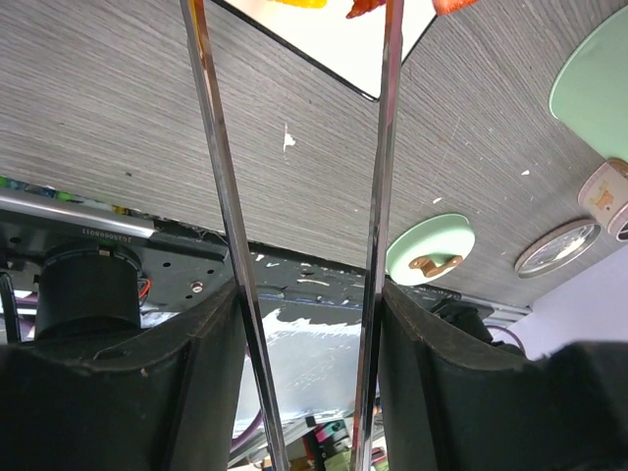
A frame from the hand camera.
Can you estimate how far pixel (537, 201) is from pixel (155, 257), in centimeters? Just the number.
43.6

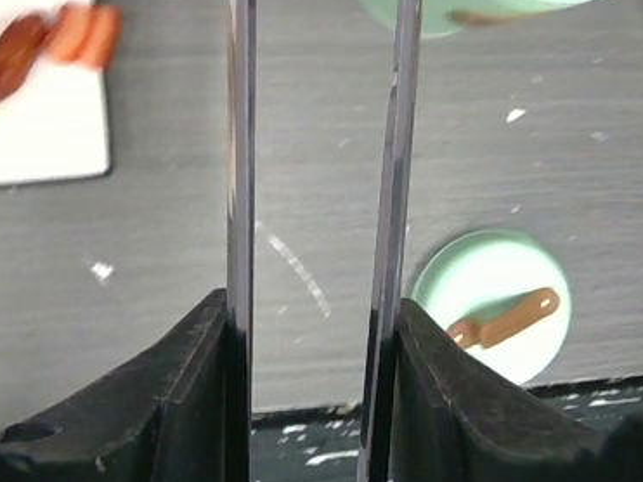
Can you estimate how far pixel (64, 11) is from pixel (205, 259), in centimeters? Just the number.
16.1

